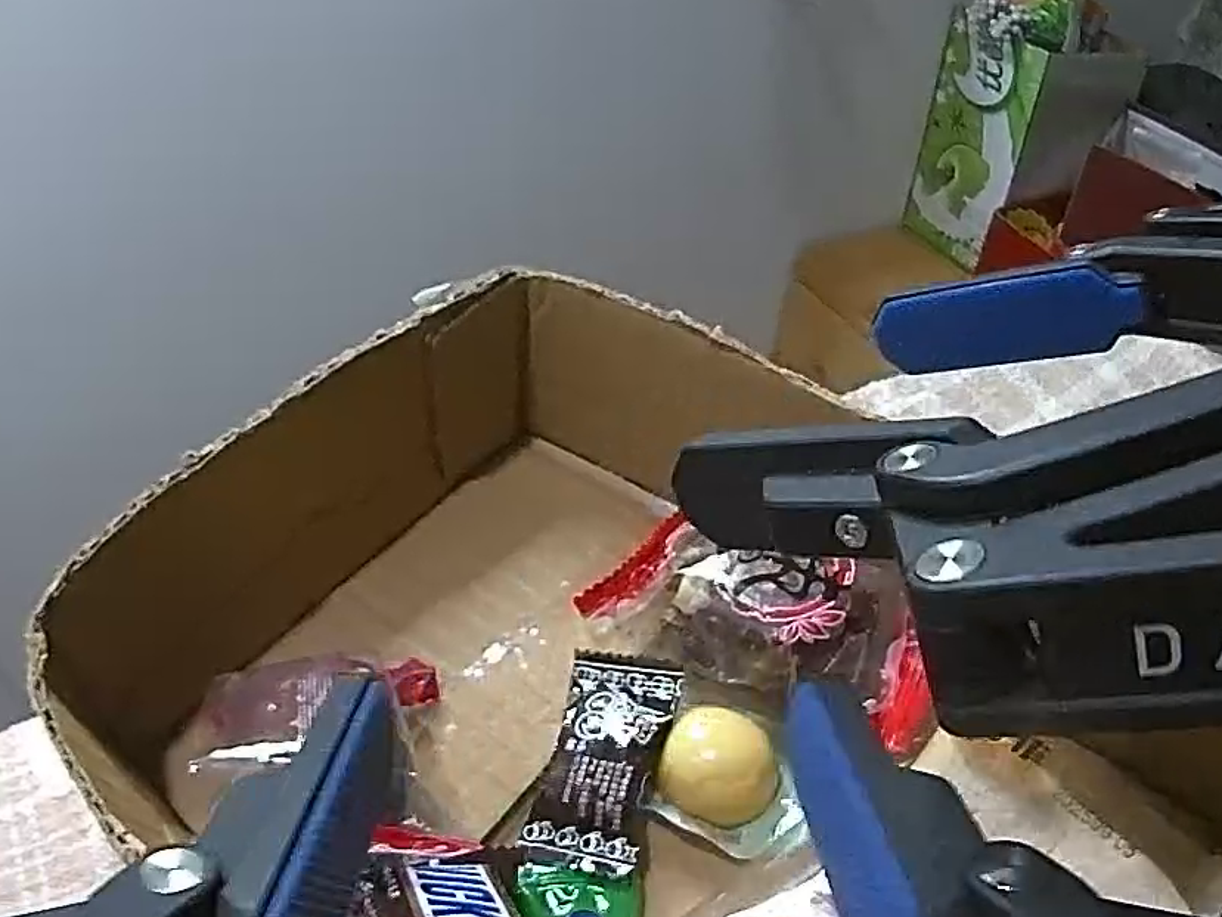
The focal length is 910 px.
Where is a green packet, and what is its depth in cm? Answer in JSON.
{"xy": [580, 907], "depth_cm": 17.3}
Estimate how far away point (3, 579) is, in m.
0.60
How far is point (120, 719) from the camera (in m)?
0.18
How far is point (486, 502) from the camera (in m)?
0.26
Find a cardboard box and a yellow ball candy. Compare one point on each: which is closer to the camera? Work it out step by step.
Cardboard box: pixel (425, 499), depth ≈ 25.5 cm
Yellow ball candy: pixel (720, 773), depth ≈ 18.7 cm
Compare the depths: 18.7 < 25.5
Closer to the camera: yellow ball candy
